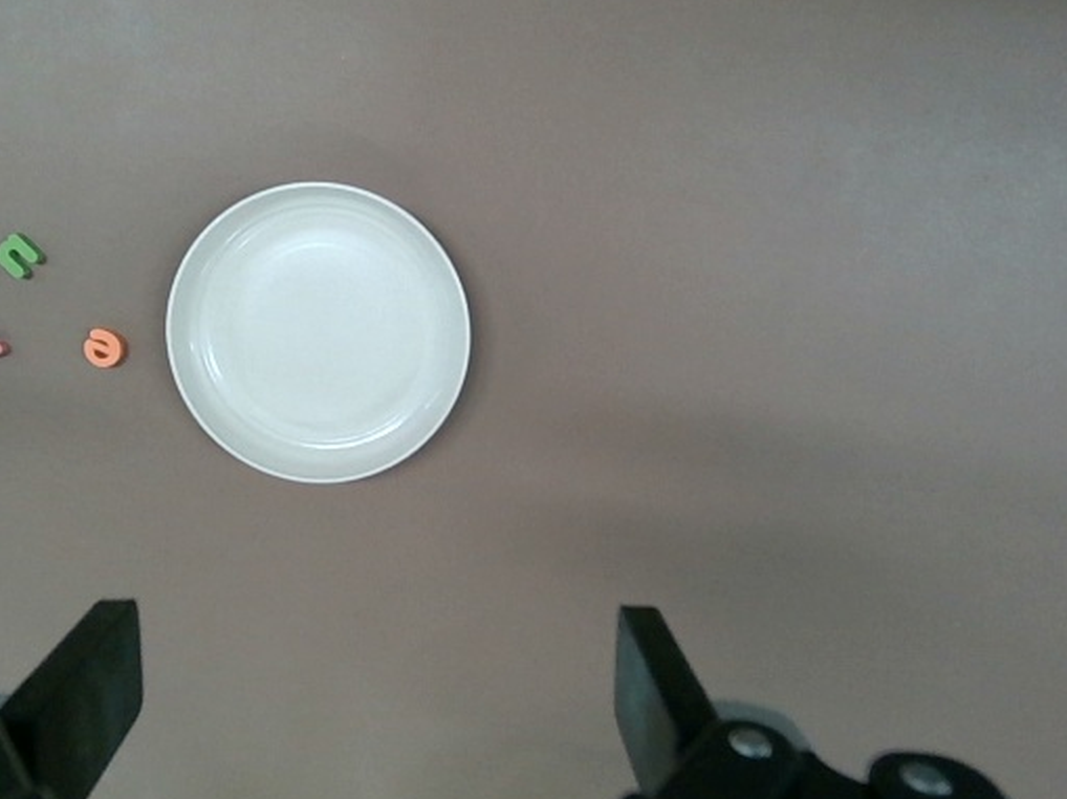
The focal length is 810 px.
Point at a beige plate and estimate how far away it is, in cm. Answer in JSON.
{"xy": [321, 332], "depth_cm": 54.7}
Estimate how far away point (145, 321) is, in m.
0.553
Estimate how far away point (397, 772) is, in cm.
60.3
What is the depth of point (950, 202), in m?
0.528
